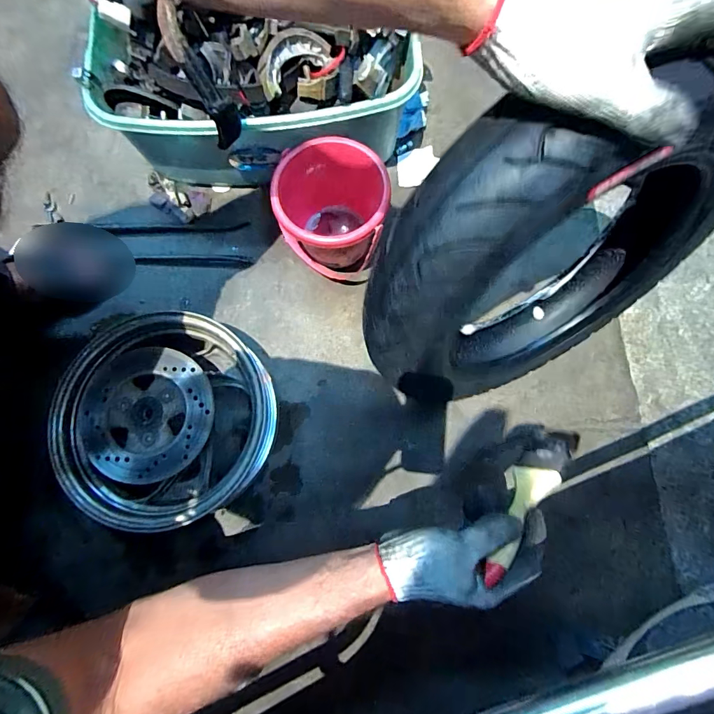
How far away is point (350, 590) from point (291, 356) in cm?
33.9

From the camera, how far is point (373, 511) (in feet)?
1.784

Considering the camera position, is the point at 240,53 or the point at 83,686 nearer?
the point at 83,686

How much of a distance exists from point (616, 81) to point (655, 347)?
1.781ft

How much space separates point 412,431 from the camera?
0.567m

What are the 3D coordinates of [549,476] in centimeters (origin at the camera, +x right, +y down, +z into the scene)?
(18.3, 11.4, 37.3)

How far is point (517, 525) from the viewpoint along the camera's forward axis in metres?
0.326

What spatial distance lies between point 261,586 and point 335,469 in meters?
0.227

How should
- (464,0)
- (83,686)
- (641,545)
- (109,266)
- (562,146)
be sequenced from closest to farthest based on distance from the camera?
(464,0), (562,146), (83,686), (641,545), (109,266)

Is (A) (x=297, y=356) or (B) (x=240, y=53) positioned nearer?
(B) (x=240, y=53)

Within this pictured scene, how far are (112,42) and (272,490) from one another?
66.0cm

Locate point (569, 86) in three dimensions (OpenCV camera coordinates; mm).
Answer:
(105, -134, 193)

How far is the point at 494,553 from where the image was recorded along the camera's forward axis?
1.070 feet

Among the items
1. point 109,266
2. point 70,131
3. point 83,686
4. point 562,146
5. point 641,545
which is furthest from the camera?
point 70,131

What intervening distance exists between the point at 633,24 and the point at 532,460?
34.3 cm

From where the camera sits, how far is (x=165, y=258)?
2.057 feet

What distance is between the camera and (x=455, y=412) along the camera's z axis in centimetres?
56.3

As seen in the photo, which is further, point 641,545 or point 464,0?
point 641,545

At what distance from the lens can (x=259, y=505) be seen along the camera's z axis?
1.792 ft

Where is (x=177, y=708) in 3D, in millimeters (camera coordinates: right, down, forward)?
(-131, 256, 289)

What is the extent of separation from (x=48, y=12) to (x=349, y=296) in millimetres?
823

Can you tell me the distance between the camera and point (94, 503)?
0.483m

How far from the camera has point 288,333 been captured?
1.954 feet
